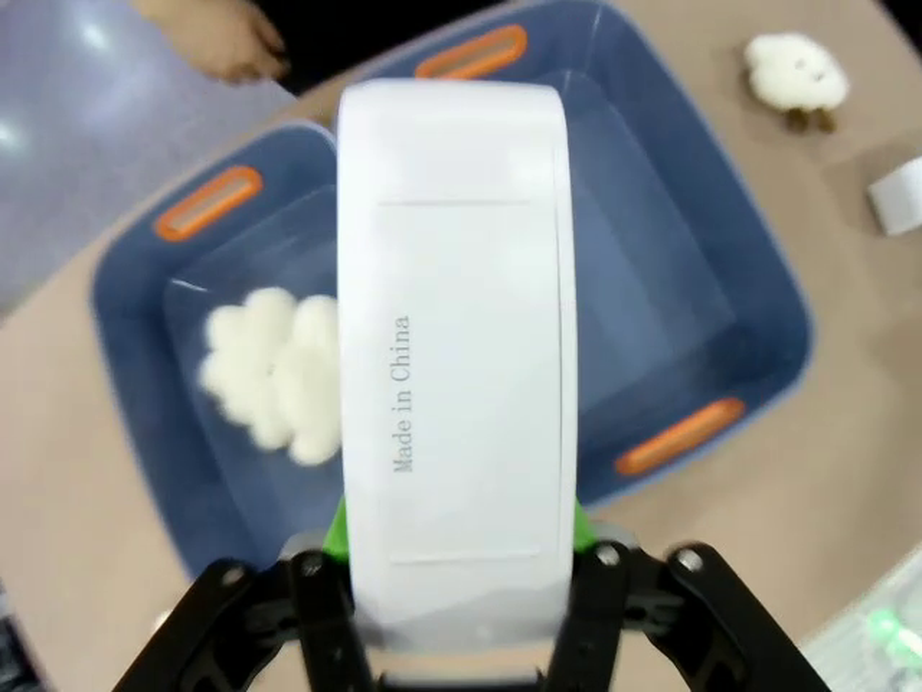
The camera sees the white digital clock at a depth of 0.104 m.
The true width of the white digital clock is 0.048 m.
